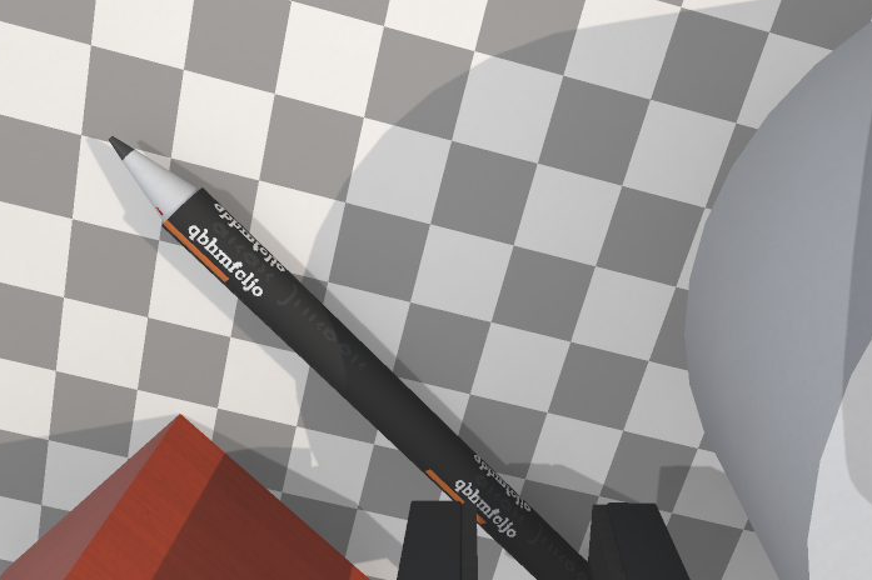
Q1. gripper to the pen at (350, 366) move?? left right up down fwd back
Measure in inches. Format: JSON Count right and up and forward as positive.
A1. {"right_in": -1.0, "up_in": 0.8, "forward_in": 0.6}

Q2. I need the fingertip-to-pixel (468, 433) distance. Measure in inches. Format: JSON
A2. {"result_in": 0.9}

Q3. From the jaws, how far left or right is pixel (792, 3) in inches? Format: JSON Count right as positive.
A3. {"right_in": 1.3}

